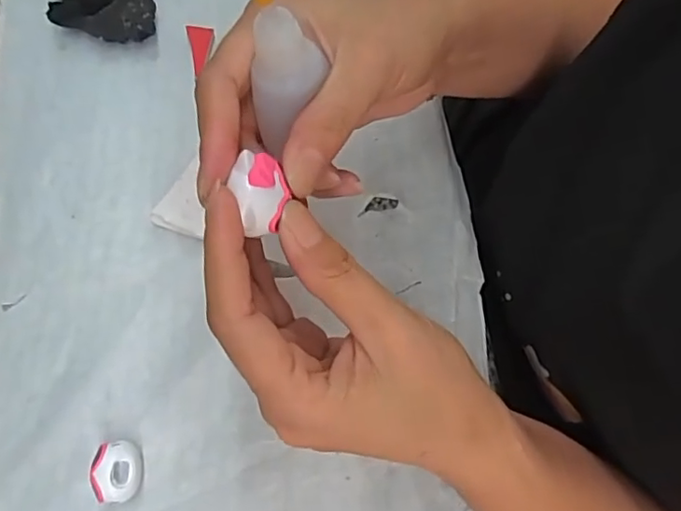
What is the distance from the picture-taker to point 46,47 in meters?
0.314

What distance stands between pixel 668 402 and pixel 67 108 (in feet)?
1.022

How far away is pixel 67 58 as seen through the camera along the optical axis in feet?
1.028

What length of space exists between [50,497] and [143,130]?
19.0 centimetres

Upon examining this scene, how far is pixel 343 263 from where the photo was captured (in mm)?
180

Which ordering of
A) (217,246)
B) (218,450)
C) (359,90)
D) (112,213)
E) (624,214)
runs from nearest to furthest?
1. (217,246)
2. (359,90)
3. (624,214)
4. (218,450)
5. (112,213)

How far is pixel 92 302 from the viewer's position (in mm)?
284

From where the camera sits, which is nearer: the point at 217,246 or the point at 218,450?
the point at 217,246

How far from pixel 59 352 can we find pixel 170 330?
0.183ft

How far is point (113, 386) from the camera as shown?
273 mm

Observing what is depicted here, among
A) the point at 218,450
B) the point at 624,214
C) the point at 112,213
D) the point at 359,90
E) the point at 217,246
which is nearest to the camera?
the point at 217,246

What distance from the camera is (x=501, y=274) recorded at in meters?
0.310

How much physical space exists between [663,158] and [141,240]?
0.237 metres

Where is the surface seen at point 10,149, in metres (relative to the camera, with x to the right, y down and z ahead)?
(-0.183, -0.059, 0.299)

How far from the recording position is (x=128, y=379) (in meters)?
0.274

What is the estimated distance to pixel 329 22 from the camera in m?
0.196

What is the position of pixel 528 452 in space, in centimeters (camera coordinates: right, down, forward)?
(6.2, 6.6, 20.6)

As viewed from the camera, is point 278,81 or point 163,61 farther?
point 163,61

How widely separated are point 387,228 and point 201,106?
148mm

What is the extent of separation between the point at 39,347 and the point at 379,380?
0.187m

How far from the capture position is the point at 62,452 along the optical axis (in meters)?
0.265

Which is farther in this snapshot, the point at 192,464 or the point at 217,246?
the point at 192,464

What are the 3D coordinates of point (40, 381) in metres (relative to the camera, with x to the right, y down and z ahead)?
(-0.147, 0.062, 0.272)
